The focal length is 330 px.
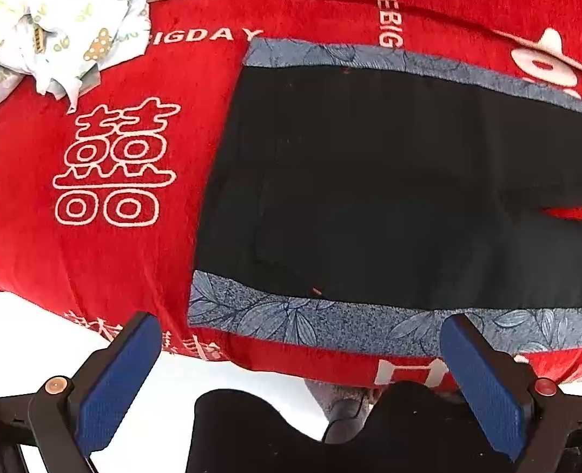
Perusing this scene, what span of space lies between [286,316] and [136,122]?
301mm

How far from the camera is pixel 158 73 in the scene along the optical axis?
0.394m

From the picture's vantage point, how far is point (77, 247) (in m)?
0.368

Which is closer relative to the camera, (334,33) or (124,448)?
(334,33)

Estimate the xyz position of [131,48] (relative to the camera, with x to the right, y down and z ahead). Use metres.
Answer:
(-0.239, -0.273, 0.395)

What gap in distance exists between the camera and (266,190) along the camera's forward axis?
34.9 centimetres

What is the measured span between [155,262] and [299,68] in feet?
0.949

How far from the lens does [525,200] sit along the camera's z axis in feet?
1.003

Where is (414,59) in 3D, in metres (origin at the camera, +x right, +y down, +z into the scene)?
(0.156, -0.222, 0.358)

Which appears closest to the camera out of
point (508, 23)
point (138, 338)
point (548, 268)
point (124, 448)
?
point (138, 338)

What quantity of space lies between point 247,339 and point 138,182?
0.733 ft

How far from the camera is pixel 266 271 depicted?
33.7 cm

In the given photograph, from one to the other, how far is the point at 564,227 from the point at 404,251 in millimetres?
200

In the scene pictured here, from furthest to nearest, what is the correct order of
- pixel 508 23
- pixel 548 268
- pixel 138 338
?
pixel 508 23, pixel 548 268, pixel 138 338

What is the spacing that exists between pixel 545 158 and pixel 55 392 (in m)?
0.470

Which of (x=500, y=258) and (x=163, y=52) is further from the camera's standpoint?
(x=163, y=52)

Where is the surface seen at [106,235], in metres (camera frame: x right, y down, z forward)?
(-0.225, 0.001, 0.364)

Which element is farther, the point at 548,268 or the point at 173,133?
the point at 173,133

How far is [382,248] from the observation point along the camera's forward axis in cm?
31.6

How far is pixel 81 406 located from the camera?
0.064 metres

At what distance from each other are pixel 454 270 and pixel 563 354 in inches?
8.81

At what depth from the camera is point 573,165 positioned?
30.9 cm

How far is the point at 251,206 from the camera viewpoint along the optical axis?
1.142 feet
